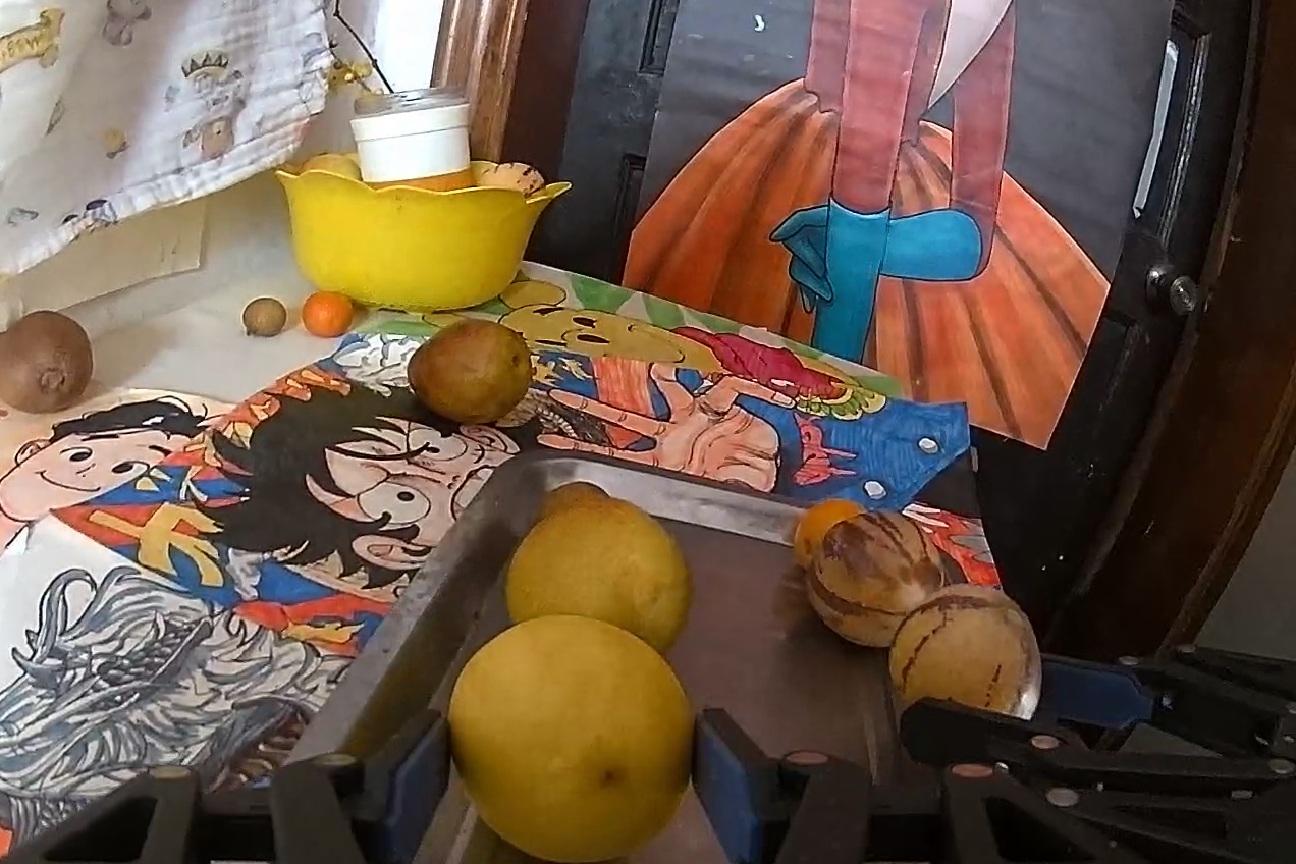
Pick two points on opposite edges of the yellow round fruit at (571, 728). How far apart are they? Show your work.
Real size ≈ 4.9 cm
Opposite edges: (571, 616), (571, 862)
Apparent size = 862 - 616 = 246 px
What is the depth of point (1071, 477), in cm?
86.6
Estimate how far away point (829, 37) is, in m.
0.672
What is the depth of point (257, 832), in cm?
9.0
